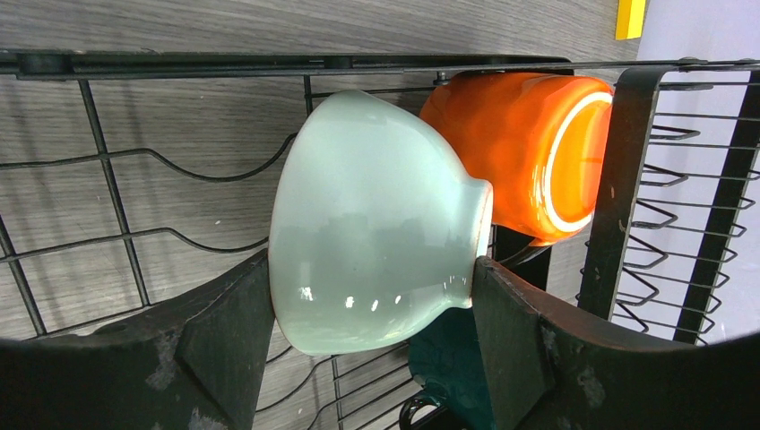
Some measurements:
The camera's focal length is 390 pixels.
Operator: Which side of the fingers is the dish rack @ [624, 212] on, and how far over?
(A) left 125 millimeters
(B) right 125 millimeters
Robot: (B) right 125 millimeters
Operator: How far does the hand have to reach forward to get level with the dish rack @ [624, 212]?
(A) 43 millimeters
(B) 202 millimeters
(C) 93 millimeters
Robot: (A) 43 millimeters
